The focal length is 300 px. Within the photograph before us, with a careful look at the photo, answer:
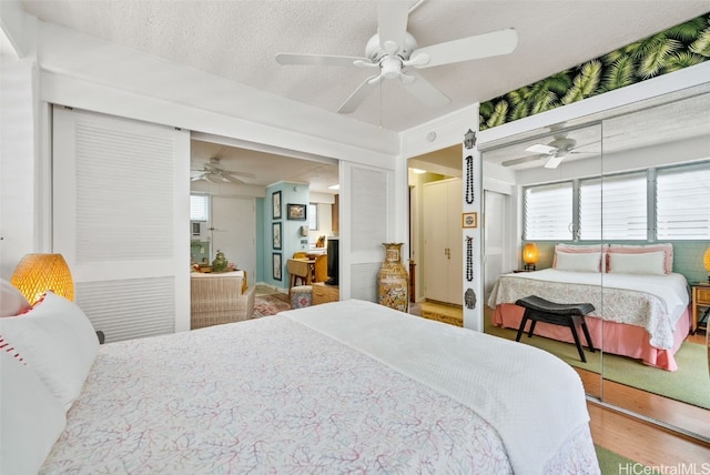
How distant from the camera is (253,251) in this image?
706 centimetres

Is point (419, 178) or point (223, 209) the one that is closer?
point (419, 178)

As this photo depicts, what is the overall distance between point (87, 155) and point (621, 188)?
3.91 m

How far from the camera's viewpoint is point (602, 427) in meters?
1.98

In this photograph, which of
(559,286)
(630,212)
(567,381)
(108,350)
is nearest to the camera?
(567,381)

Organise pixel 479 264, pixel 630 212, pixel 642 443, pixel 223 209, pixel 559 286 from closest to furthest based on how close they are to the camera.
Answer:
1. pixel 642 443
2. pixel 630 212
3. pixel 559 286
4. pixel 479 264
5. pixel 223 209

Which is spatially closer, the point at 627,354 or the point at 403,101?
the point at 627,354

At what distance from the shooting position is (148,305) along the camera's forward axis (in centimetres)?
237

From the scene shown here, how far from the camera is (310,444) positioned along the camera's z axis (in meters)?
0.80

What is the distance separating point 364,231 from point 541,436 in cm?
287

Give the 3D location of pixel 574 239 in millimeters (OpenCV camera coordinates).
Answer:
(1823, 14, 2516)

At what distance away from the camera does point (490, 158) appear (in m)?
3.08

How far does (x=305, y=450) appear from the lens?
78 cm

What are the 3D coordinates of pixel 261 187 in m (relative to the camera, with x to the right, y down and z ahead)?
(-2.17, -1.17, 6.98)

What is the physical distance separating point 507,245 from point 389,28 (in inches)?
90.0

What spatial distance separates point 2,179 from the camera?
177 cm

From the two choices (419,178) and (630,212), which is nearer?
(630,212)

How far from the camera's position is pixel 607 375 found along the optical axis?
2.41 meters

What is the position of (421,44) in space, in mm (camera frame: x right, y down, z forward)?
(464, -1353, 2125)

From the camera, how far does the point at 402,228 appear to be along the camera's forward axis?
158 inches

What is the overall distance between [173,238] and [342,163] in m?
1.91

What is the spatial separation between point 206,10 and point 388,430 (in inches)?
94.5

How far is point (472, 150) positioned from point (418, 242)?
255 centimetres
